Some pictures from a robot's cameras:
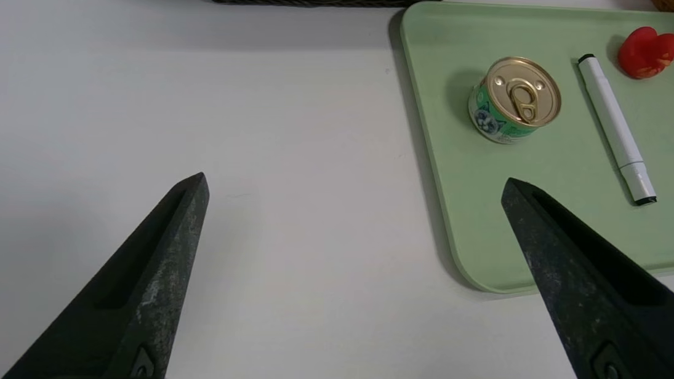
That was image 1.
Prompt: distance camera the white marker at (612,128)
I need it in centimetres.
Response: 36.6

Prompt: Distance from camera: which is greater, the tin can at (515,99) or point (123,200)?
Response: tin can at (515,99)

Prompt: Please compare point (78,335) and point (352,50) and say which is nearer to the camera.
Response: point (78,335)

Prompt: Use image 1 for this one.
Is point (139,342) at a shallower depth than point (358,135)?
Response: yes

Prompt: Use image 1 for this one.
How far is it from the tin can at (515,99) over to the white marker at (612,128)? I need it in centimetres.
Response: 11.8

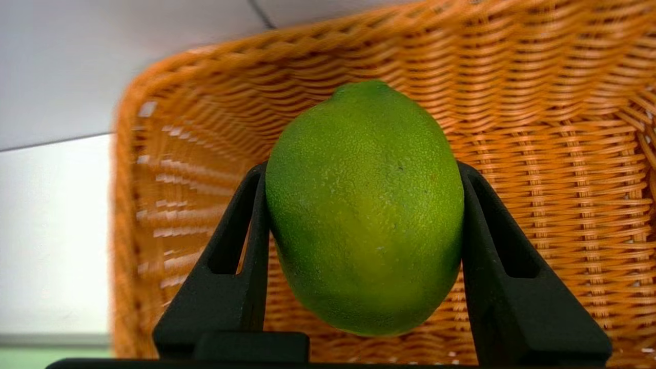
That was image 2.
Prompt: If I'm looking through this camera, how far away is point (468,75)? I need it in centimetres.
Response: 15.9

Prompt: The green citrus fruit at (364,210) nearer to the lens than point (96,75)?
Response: yes

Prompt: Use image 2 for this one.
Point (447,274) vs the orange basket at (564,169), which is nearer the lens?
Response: point (447,274)

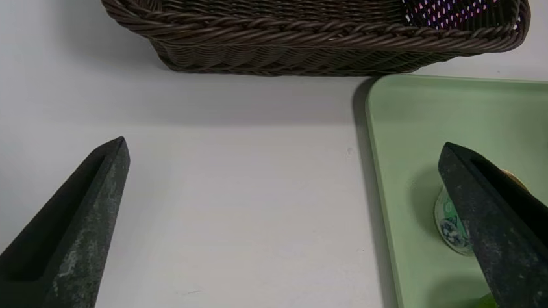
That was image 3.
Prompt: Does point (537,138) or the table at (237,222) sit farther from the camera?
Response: point (537,138)

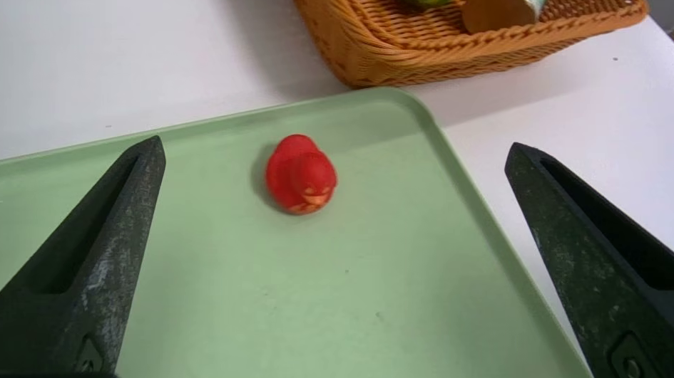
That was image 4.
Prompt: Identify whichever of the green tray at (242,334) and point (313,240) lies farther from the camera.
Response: point (313,240)

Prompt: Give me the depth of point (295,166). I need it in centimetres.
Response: 27.4

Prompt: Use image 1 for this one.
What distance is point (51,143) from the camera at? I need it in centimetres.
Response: 26.6

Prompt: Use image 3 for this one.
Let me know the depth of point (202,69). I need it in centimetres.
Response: 34.0

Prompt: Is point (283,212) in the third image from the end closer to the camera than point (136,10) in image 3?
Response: yes

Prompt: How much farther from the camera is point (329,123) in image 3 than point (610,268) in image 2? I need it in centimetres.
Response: 18.4

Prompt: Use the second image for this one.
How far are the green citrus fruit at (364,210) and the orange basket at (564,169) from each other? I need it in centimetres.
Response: 15.8

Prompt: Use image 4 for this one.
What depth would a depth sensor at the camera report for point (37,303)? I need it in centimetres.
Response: 6.9

